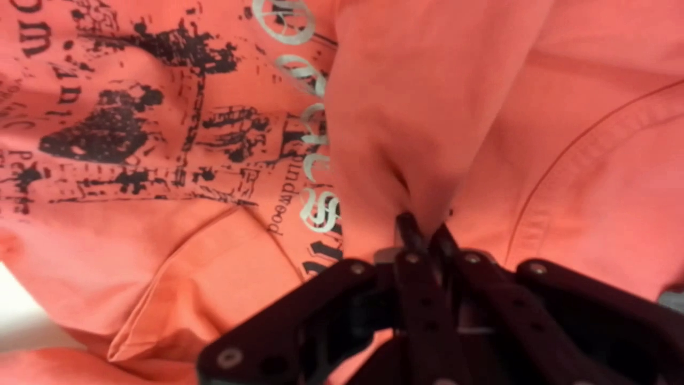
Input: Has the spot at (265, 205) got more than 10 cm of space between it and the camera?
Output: Yes
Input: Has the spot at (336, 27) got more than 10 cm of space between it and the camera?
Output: Yes
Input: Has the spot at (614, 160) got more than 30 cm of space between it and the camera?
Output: No
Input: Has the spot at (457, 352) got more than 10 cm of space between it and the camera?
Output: No
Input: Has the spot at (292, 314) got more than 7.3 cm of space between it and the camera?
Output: Yes
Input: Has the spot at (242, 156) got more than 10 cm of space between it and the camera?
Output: Yes
